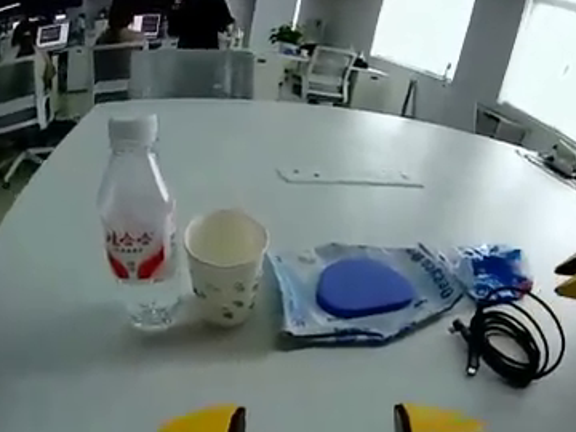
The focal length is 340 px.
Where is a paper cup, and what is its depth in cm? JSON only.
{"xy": [226, 242], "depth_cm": 28.4}
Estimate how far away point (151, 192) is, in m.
0.196
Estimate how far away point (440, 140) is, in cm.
104.8
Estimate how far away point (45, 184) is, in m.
0.399
